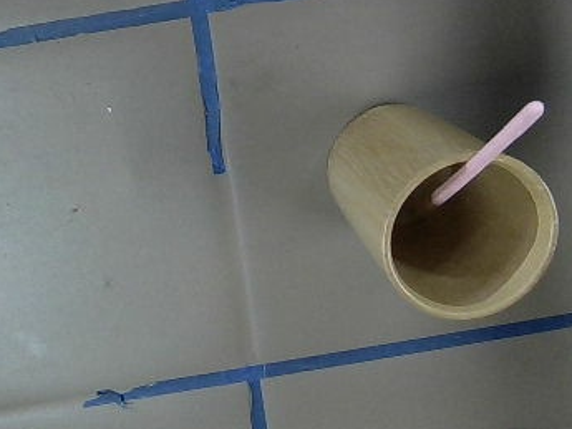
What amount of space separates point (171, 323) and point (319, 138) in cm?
15.2

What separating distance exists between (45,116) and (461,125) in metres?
0.252

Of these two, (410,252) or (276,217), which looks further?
(276,217)

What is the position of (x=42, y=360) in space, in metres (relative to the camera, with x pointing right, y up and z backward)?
(-0.157, -0.095, -0.490)

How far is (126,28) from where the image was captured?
0.433m

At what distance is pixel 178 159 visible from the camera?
461 mm

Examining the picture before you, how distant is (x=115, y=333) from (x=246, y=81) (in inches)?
7.17

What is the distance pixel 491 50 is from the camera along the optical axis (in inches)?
18.38

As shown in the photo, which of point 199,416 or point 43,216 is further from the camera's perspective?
point 199,416

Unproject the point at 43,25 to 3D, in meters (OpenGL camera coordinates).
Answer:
(-0.139, 0.109, -0.426)

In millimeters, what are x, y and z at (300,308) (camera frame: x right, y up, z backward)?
(9, -61, -502)

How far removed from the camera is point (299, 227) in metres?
0.485

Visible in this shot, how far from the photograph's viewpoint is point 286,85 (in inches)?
17.95

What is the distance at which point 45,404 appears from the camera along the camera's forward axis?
0.500m

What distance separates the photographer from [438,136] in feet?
1.257

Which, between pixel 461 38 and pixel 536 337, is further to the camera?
pixel 536 337

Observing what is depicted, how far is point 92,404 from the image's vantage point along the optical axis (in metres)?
0.504

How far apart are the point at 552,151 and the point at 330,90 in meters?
0.146

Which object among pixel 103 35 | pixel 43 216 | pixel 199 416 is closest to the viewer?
pixel 103 35

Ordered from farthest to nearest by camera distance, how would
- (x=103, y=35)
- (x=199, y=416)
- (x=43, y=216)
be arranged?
(x=199, y=416) > (x=43, y=216) > (x=103, y=35)

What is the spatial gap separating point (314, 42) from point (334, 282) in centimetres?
15.4

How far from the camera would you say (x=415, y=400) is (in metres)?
0.534

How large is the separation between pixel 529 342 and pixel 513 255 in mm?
166
